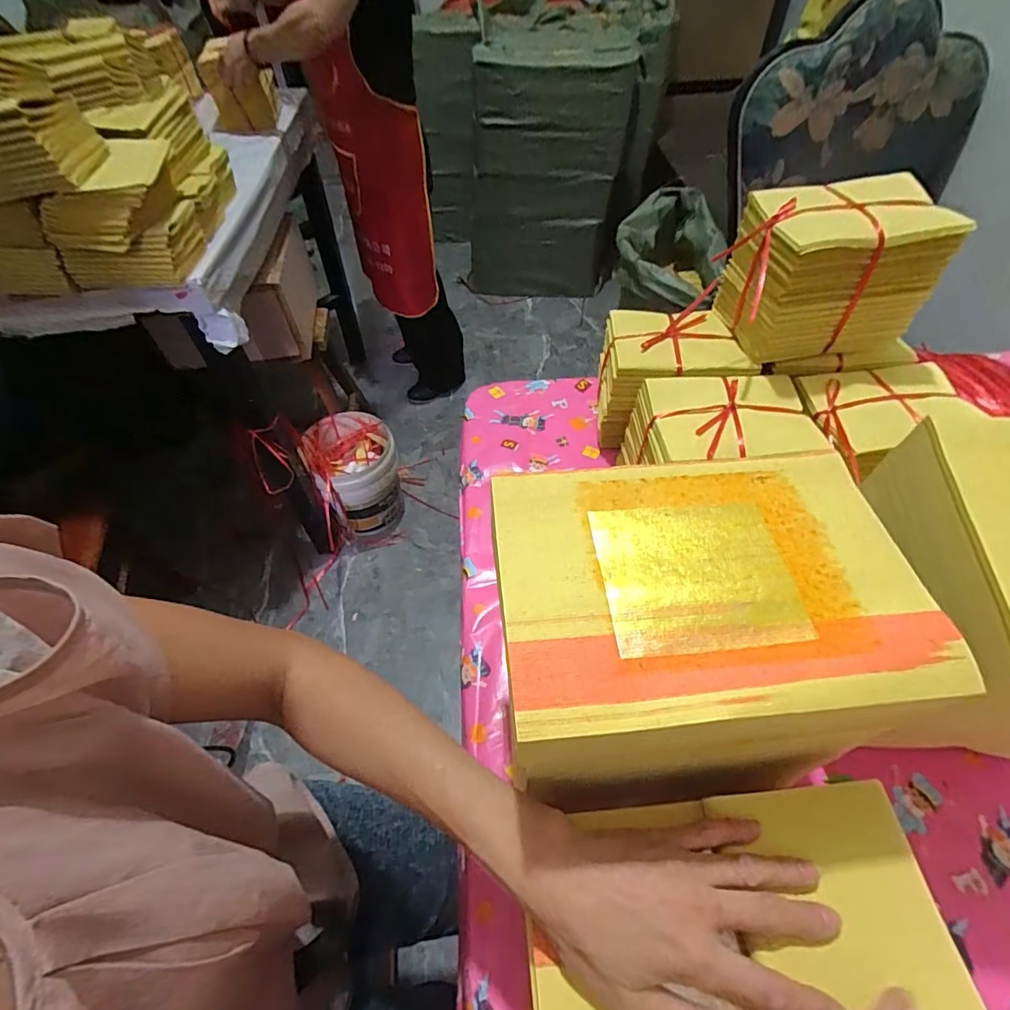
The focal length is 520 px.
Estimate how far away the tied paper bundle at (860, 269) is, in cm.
54.6
